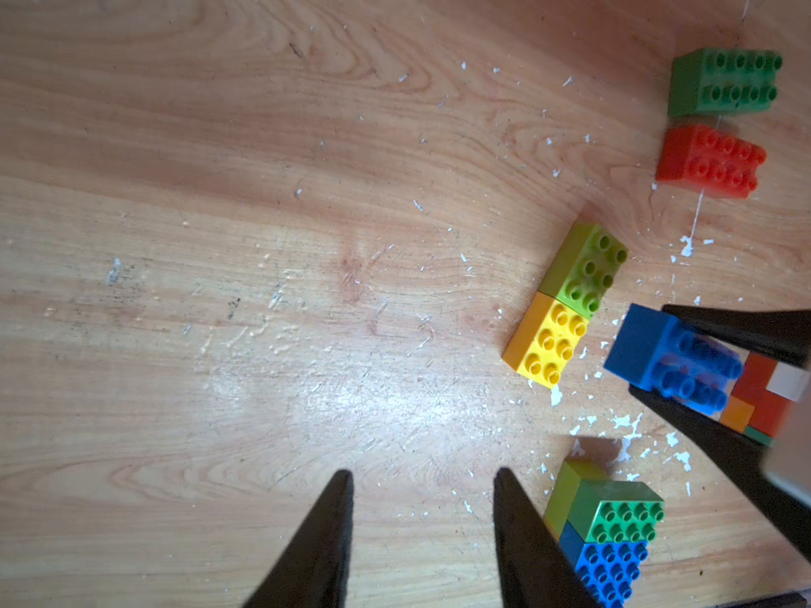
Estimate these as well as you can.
> Switching this landscape shot to portrait by rotating it 90 degrees to the left, is the yellow brick at 551,330 below or above the red studded plastic brick at 713,161? Format: JSON
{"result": "below"}
> If the picture were reflected across its vertical centre line, is the red studded plastic brick at 713,161 then to the right or left of the lime brick at 578,279? Format: JSON
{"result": "left"}
> To push the dark green brick at 723,81 toward the lime brick at 578,279, should I put my hand on the left or right side of the dark green brick at 723,81, as seen from the camera? Format: JSON
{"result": "right"}
> A gripper heading camera-left to come level with the yellow brick at 551,330 halts here. Which error is this, overshot or stopped short? Format: JSON
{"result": "overshot"}
> If this image were displayed normally, would the dark green brick at 723,81 show up on the left or right half? Format: JSON
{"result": "right"}
